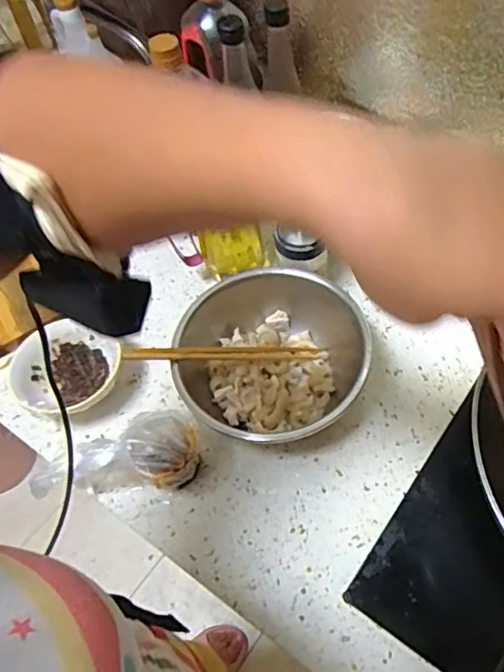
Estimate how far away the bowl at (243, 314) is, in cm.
61.4
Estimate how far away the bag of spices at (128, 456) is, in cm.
55.5
